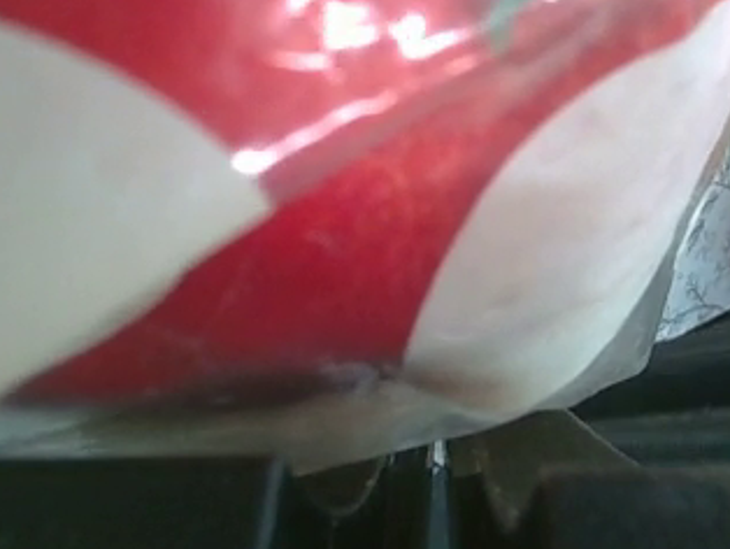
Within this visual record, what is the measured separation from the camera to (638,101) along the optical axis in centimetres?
7.2

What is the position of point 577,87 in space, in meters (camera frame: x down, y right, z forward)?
(-0.014, 0.016, 0.068)

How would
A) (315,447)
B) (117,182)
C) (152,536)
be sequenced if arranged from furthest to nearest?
(315,447) > (117,182) > (152,536)

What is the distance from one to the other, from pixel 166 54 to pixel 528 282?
0.124ft

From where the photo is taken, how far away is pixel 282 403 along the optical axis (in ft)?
0.25

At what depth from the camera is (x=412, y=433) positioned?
8.9cm

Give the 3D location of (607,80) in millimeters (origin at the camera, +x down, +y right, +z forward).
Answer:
(-15, 19, 70)

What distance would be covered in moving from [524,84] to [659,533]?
40 millimetres

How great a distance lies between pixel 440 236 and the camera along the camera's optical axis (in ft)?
0.22

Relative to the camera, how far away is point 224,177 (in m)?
0.06

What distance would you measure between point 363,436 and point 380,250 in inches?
1.00

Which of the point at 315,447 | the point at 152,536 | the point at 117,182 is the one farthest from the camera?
the point at 315,447

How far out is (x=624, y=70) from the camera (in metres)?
0.07

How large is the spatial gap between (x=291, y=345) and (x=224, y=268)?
0.40 inches

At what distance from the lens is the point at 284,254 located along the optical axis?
6.2 cm

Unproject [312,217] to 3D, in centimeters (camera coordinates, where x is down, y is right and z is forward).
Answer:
(-0.4, -0.3, 6.2)

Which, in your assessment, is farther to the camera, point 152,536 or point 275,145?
point 275,145

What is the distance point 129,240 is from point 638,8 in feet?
0.14

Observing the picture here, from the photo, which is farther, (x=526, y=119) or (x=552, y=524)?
(x=526, y=119)

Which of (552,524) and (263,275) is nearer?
(552,524)

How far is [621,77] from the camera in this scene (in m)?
0.07

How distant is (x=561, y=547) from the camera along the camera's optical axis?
0.109ft
